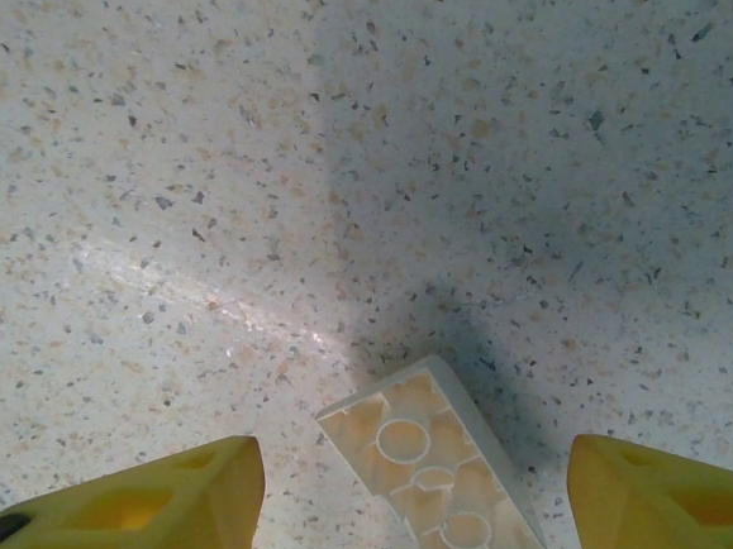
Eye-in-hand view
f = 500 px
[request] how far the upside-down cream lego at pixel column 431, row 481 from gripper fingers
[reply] 3.9 centimeters.
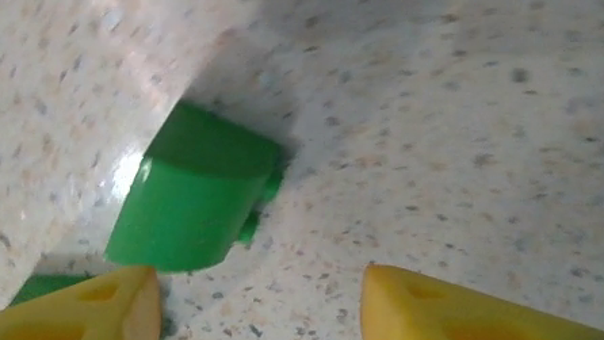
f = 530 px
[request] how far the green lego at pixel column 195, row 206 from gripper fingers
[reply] 3.3 centimeters.
